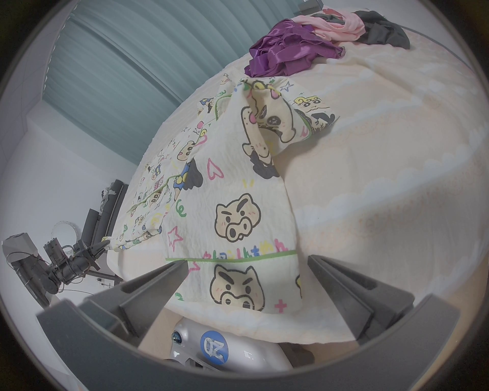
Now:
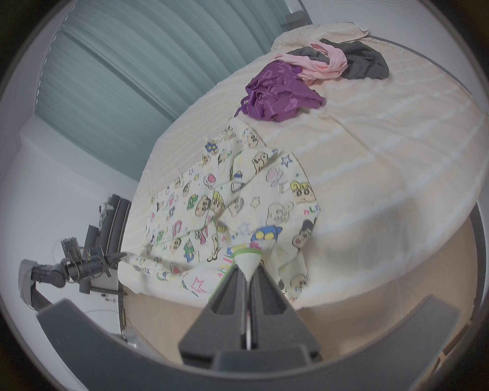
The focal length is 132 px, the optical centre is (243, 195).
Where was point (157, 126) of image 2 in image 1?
[163, 111]
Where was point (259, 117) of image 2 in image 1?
[263, 71]
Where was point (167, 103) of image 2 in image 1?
[173, 87]
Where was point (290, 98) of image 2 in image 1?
[301, 46]
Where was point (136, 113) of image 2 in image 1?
[141, 97]
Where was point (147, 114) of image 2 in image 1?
[152, 99]
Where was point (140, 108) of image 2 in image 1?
[145, 92]
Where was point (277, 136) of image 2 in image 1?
[285, 85]
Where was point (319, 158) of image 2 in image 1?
[347, 98]
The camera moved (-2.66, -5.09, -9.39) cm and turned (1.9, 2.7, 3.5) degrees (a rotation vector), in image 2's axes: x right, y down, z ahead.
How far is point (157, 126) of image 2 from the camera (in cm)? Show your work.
Same point in image 1: (163, 111)
Lens distortion: too large to triangulate
Depth ≈ 140.4 cm
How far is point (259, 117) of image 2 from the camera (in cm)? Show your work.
Same point in image 1: (263, 71)
Lens distortion: too large to triangulate
Depth ≈ 31.7 cm
